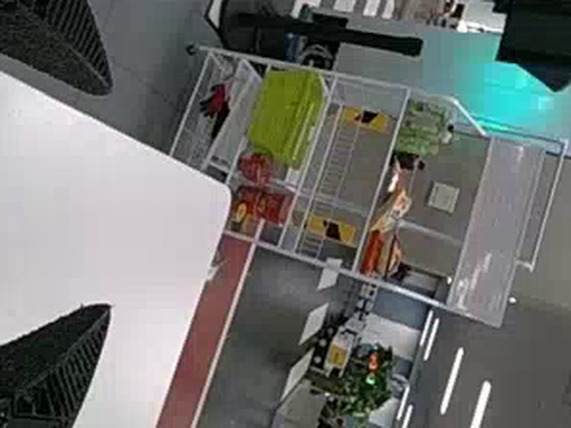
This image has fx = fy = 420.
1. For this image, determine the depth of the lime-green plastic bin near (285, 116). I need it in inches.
About 62.2 in from the camera.
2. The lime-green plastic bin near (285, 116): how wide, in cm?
Around 26.7 cm across.
